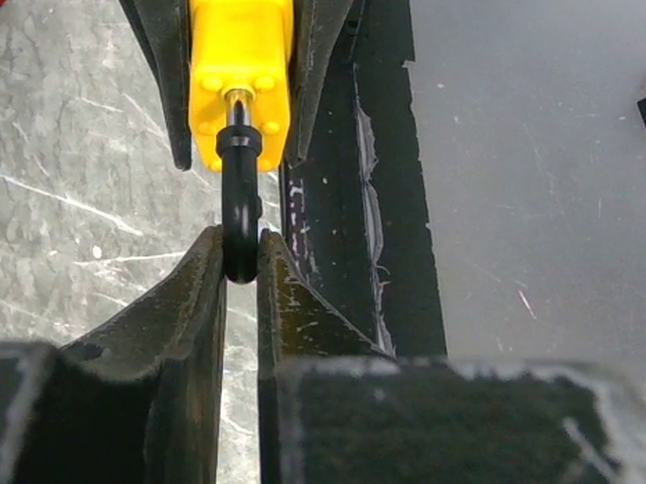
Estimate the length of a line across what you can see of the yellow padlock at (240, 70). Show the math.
Actual span ≈ 2.3 cm
Endpoints: (190, 70), (287, 70)
Span in the image = 287 - 190 = 97 px
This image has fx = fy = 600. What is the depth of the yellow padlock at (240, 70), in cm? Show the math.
Depth = focal length · actual span / span in the image = 600 · 2.3 / 97 = 14.2 cm
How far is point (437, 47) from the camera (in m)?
0.543
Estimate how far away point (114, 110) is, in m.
0.446
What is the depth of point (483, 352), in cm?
46.5
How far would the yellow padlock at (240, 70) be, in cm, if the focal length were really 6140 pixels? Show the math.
Depth = focal length · actual span / span in the image = 6140 · 2.3 / 97 = 145.6 cm
